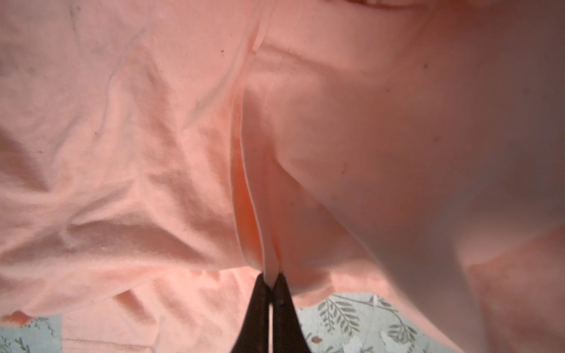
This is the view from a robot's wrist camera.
camera depth of the point at <208, 150> ... 0.116 meters.
farther target (the point at <419, 325>, the point at <347, 43>) ... The point at <419, 325>.
measured depth of the point at <351, 151> ... 0.104 meters.
distance from the point at <486, 289> to the point at <147, 261> ... 0.196 meters.
the point at <174, 294> distance to camera ... 0.138 meters.
the point at <486, 289> z-depth ... 0.105 meters.
